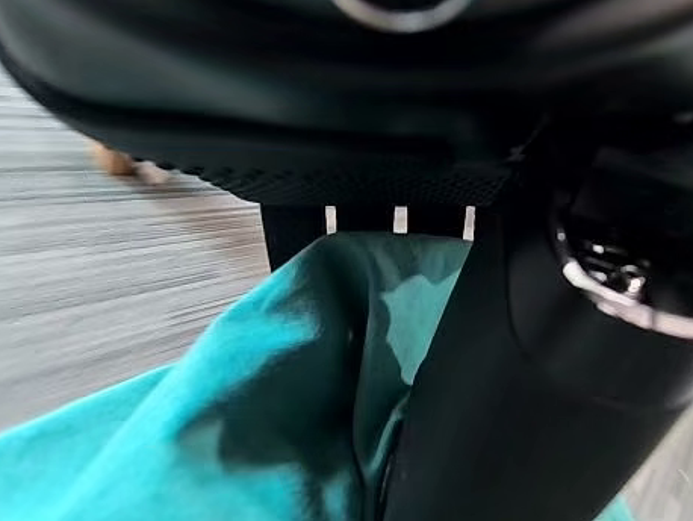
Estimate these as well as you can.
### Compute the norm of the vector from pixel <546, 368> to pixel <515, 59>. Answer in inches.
1.5 inches

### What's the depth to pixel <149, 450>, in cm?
9.7 centimetres

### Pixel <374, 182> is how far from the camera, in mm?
73 millimetres

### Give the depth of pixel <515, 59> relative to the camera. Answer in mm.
47 millimetres

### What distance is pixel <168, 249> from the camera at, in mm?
723 millimetres

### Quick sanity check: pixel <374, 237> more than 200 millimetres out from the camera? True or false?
False

